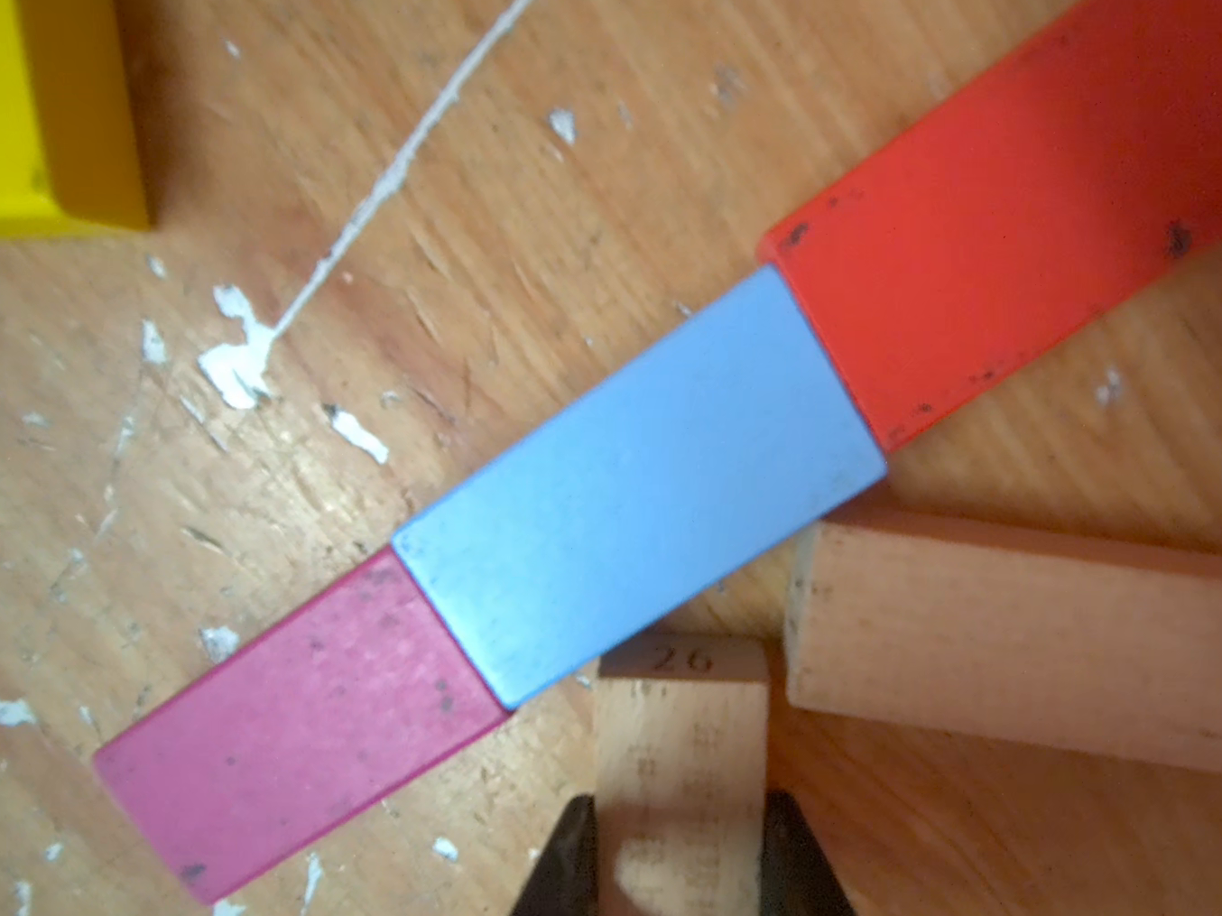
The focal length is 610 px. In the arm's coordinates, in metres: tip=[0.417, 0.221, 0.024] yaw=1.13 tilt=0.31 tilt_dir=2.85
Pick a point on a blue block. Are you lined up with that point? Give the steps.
Blue block: pixel (638, 481)
Going straight down, the gripper lands at: (684, 829)
Gap right in the picture: about -0.006 m
Gap up in the picture: about 0.052 m
Picture right, in the arm's axes = (cos(yaw), sin(yaw)) = (cos(1.13), sin(1.13)) = (0.427, 0.904)
Picture up, in the arm's axes = (-sin(yaw), cos(yaw)) = (-0.904, 0.427)
Move = gap right * picture right + gap up * picture up = -0.006 * (0.427, 0.904) + 0.052 * (-0.904, 0.427) = (-0.050, 0.017) m
Target = tip + move = (0.417, 0.221) + (-0.050, 0.017) = (0.367, 0.238) m
Length of the move = sqrt((-0.050)^2 + 0.017^2) = 0.053 m
Lined up (within 0.02 m)? 0.053 >= 0.02, so no
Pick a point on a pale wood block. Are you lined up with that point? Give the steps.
Pale wood block: pixel (683, 734)
Going straight down, the gripper lands at: (684, 829)
Gap right in the picture: about 0.000 m
Gap up in the picture: about 0.020 m
Picture right, in the arm's axes = (cos(yaw), sin(yaw)) = (cos(1.13), sin(1.13)) = (0.427, 0.904)
Picture up, in the arm's axes = (-sin(yaw), cos(yaw)) = (-0.904, 0.427)
Move = gap right * picture right + gap up * picture up = 0.000 * (0.427, 0.904) + 0.020 * (-0.904, 0.427) = (-0.018, 0.009) m
Target = tip + move = (0.417, 0.221) + (-0.018, 0.009) = (0.399, 0.230) m
Length of the move = sqrt((-0.018)^2 + 0.009^2) = 0.02012 m
Lined up (within 0.02 m)? 0.02012 >= 0.02, so no
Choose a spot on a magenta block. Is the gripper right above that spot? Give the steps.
Magenta block: pixel (291, 716)
Going straight down, the gripper lands at: (684, 829)
Gap right in the picture: about -0.057 m
Gap up in the picture: about 0.020 m
Picture right, in the arm's axes = (cos(yaw), sin(yaw)) = (cos(1.13), sin(1.13)) = (0.427, 0.904)
Picture up, in the arm's axes = (-sin(yaw), cos(yaw)) = (-0.904, 0.427)
Move = gap right * picture right + gap up * picture up = -0.057 * (0.427, 0.904) + 0.020 * (-0.904, 0.427) = (-0.042, -0.043) m
Target = tip + move = (0.417, 0.221) + (-0.042, -0.043) = (0.375, 0.178) m
Length of the move = sqrt((-0.042)^2 + (-0.043)^2) = 0.060 m
Lined up (within 0.02 m)? 0.060 >= 0.02, so no
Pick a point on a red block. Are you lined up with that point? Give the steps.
Red block: pixel (1053, 192)
Going straight down, the gripper lands at: (684, 829)
Gap right in the picture: about 0.043 m
Gap up in the picture: about 0.085 m
Picture right, in the arm's axes = (cos(yaw), sin(yaw)) = (cos(1.13), sin(1.13)) = (0.427, 0.904)
Picture up, in the arm's axes = (-sin(yaw), cos(yaw)) = (-0.904, 0.427)
Move = gap right * picture right + gap up * picture up = 0.043 * (0.427, 0.904) + 0.085 * (-0.904, 0.427) = (-0.058, 0.075) m
Target = tip + move = (0.417, 0.221) + (-0.058, 0.075) = (0.359, 0.296) m
Length of the move = sqrt((-0.058)^2 + 0.075^2) = 0.095 m
Lined up (within 0.02 m)? 0.095 >= 0.02, so no
